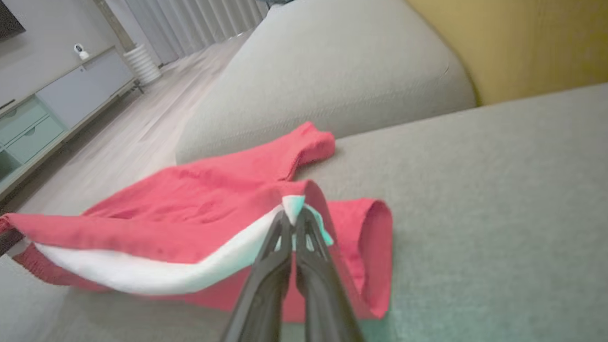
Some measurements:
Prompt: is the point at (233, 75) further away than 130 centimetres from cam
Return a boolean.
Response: false

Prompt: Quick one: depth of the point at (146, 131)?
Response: 183.1 centimetres from the camera.

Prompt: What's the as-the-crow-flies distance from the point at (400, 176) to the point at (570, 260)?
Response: Around 10.8 centimetres, point to point.

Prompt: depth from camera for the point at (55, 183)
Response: I'd say 169.5 centimetres.

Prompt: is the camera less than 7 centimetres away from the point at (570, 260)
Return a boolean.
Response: false

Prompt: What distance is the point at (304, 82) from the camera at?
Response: Roughly 49.6 centimetres.

